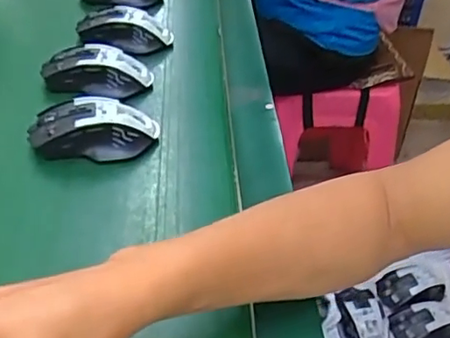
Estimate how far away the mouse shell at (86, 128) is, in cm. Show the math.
Endpoints: (28, 128), (160, 136)
Actual size ≈ 12.6 cm
Size in pixels = √((160 − 28)² + (136 − 128)²) = 132 px
Focal length ≈ 580 px
Distance = focal length × actual size ÷ size in pixels = 580 × 12.6 ÷ 132 = 55.4 cm
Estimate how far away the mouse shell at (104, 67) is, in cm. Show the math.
Endpoints: (43, 64), (154, 76)
Actual size ≈ 12.4 cm
Size in pixels = √((154 − 43)² + (76 − 64)²) = 112 px
Distance = focal length × actual size ÷ size in pixels = 580 × 12.4 ÷ 112 = 64.2 cm
